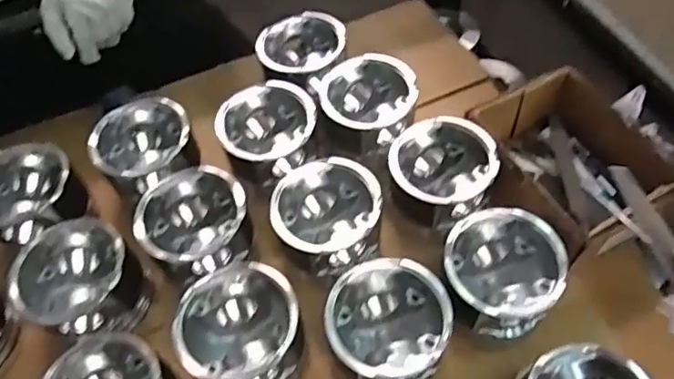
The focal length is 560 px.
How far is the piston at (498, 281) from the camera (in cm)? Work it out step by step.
Opposite edges: (507, 207), (507, 339)
Physical span ≈ 13.3 cm
Span in pixels = 339 − 207 = 132 px
Depth = focal length × physical span ÷ span in pixels = 560 × 13.3 ÷ 132 = 56.4 cm
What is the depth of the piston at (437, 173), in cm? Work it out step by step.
Opposite edges: (444, 115), (444, 232)
Physical span ≈ 13.2 cm
Span in pixels = 232 − 115 = 117 px
Depth = focal length × physical span ÷ span in pixels = 560 × 13.2 ÷ 117 = 63.2 cm
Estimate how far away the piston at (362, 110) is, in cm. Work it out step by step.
Opposite edges: (365, 53), (365, 155)
Physical span ≈ 12.7 cm
Span in pixels = 155 − 53 = 102 px
Depth = focal length × physical span ÷ span in pixels = 560 × 12.7 ÷ 102 = 69.7 cm
